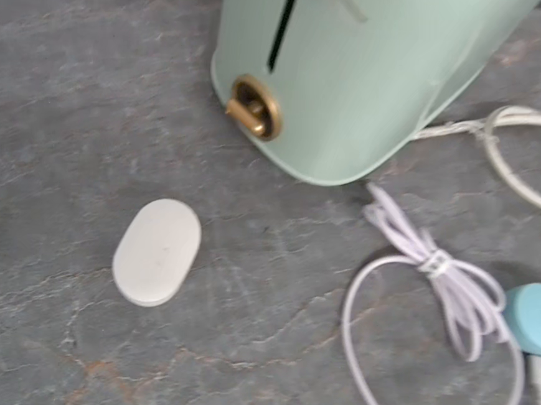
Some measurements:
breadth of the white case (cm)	4
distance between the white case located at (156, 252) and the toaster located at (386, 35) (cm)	15
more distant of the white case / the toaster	white case
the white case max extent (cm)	6
